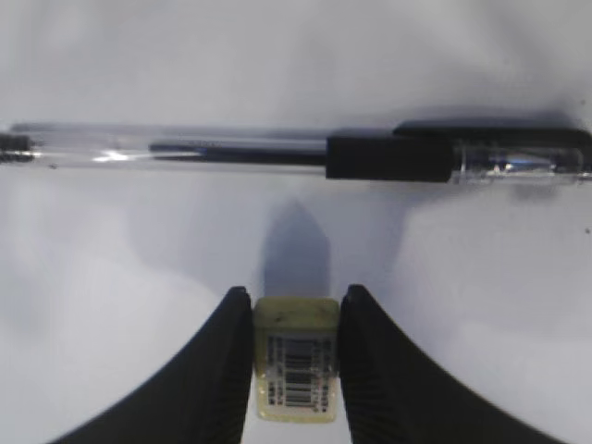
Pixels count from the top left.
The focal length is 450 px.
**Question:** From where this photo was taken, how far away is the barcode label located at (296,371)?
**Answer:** The camera is 4.5 inches from the barcode label located at (296,371).

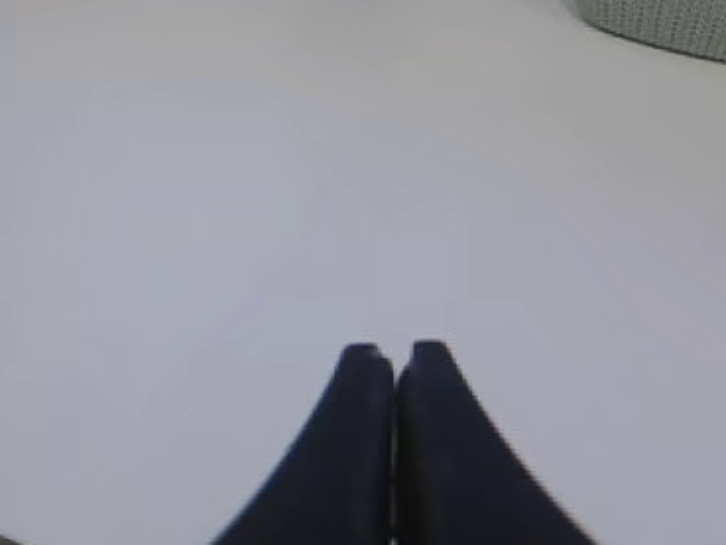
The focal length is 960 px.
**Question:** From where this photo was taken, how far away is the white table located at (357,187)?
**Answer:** The camera is 19.0 inches from the white table located at (357,187).

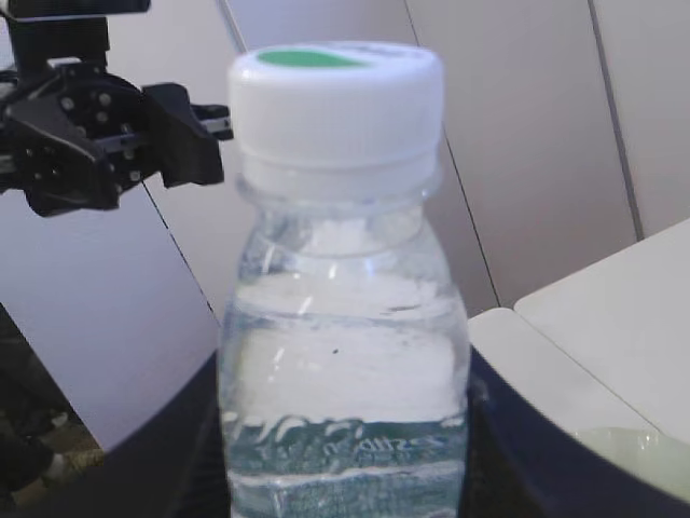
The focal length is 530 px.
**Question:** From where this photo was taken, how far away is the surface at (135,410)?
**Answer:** The camera is 52.3 inches from the surface at (135,410).

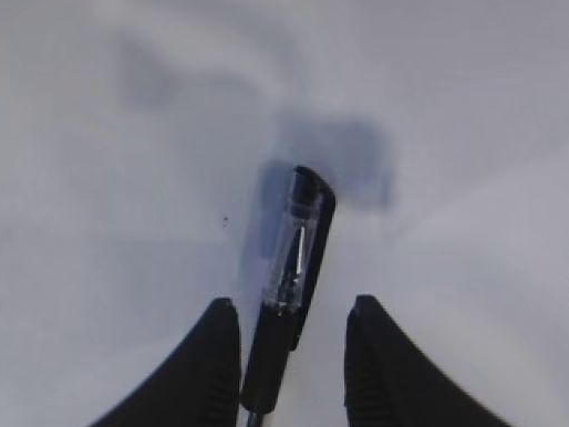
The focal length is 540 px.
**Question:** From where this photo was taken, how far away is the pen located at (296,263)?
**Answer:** The camera is 5.4 inches from the pen located at (296,263).

